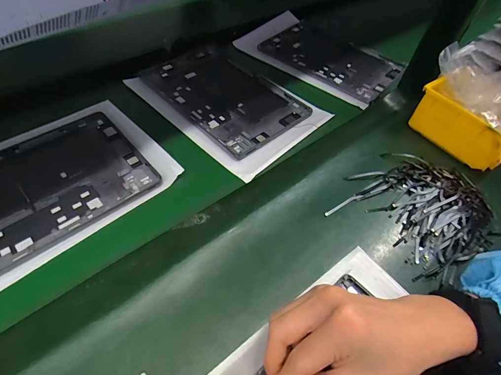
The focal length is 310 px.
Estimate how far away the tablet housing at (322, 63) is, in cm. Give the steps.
Edges: (269, 37), (391, 88)
Actual span: about 26.2 cm
Span in the image = sqrt((391 - 269)^2 + (88 - 37)^2) = 132 px
Distance from the camera = focal length * actual span / span in the image = 310 * 26.2 / 132 = 61.5 cm
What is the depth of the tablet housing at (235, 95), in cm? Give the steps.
Edges: (139, 74), (310, 112)
Actual span: about 29.0 cm
Span in the image = sqrt((310 - 139)^2 + (112 - 74)^2) = 175 px
Distance from the camera = focal length * actual span / span in the image = 310 * 29.0 / 175 = 51.4 cm
